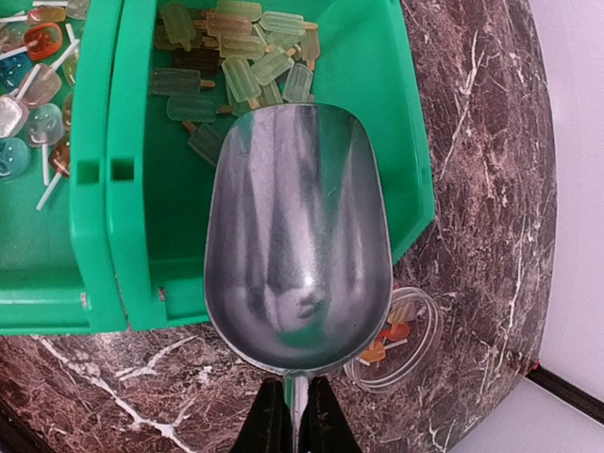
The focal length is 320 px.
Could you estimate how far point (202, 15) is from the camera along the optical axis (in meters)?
0.149

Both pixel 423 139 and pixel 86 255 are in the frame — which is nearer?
pixel 86 255

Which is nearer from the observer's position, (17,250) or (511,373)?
(17,250)

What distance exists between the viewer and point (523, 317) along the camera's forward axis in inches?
16.63

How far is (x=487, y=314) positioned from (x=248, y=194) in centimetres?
39.3

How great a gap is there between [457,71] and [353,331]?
27.8 centimetres

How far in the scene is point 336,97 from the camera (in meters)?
0.168

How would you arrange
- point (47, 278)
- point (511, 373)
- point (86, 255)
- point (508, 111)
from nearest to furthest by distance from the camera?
point (86, 255) → point (47, 278) → point (508, 111) → point (511, 373)

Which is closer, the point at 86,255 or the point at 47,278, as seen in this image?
the point at 86,255

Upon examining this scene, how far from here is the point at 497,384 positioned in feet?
1.475

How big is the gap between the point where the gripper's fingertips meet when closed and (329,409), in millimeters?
25

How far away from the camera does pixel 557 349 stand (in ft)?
1.639

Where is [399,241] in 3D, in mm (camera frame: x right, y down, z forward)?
(46, 6, 135)

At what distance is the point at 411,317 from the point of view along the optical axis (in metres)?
0.270

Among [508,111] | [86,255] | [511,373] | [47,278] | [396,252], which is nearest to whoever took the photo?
[86,255]

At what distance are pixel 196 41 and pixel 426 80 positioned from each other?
192mm

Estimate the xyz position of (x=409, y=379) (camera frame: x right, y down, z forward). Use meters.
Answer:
(0.132, 0.174, 0.324)

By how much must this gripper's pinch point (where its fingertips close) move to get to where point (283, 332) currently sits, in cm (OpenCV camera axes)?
(-0.3, -2.0, 0.0)

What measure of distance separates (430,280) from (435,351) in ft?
0.334

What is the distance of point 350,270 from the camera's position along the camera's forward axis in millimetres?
102

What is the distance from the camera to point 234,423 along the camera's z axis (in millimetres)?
245

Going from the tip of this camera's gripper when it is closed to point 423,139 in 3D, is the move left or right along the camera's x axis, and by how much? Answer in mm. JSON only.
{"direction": "right", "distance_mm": 54}

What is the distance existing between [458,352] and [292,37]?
1.282ft

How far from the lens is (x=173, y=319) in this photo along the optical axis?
11.1 cm

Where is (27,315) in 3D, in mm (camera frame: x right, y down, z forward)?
(-96, 32, 87)

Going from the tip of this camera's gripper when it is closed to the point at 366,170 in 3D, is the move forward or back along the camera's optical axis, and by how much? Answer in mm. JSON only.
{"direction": "forward", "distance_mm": 21}

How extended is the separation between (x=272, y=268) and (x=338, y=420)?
5.0 cm
